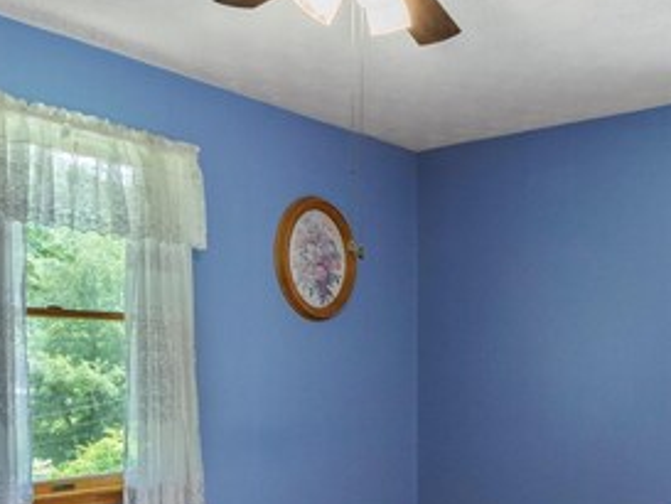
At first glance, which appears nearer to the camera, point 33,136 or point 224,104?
point 33,136

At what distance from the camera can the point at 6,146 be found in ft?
10.5

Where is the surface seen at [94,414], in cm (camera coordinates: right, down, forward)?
(-96, 68, 343)

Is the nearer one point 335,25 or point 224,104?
point 335,25

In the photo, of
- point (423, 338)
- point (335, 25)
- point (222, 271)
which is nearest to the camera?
point (335, 25)

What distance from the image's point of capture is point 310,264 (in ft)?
14.0

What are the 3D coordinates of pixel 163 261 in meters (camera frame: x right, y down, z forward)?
(-0.70, 0.06, 3.56)

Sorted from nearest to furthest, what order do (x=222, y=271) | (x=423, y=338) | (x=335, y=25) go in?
(x=335, y=25) < (x=222, y=271) < (x=423, y=338)

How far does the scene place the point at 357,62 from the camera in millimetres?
3522

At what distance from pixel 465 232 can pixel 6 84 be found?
2395 millimetres

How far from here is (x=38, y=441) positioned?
329cm

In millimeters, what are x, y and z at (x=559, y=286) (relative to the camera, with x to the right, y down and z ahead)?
(1216, 181, 4105)

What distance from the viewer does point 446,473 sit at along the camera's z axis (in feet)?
14.9

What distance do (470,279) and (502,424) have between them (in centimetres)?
87

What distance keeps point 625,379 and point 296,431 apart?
1.73 meters

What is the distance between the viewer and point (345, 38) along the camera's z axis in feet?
10.7

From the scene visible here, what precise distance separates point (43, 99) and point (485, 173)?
2.28 metres

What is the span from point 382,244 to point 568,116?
1.32 m

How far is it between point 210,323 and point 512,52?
183 centimetres

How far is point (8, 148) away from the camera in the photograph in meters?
3.20

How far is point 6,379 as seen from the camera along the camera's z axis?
3.06 m

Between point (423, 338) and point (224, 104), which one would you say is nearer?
point (224, 104)

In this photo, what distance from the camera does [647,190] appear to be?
12.4ft
